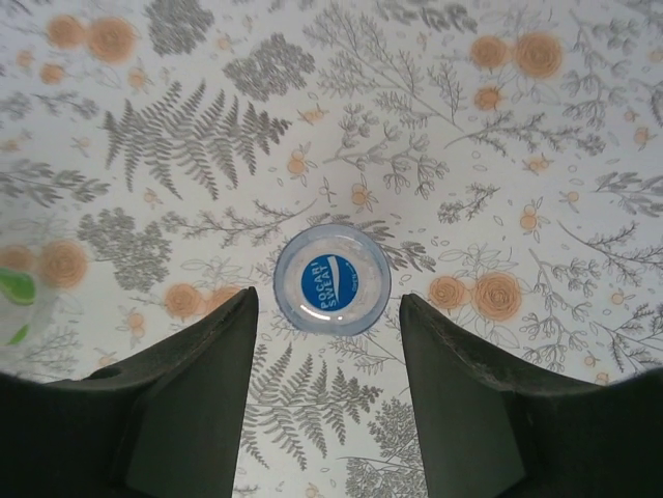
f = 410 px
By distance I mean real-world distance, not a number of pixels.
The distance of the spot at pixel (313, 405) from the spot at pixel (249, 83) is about 0.270 m.
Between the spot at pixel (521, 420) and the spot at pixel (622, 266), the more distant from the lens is the spot at pixel (622, 266).
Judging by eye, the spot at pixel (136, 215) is 0.337 m from the camera.
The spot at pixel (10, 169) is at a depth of 0.341 m.
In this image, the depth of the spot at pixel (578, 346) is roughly 0.325 m.
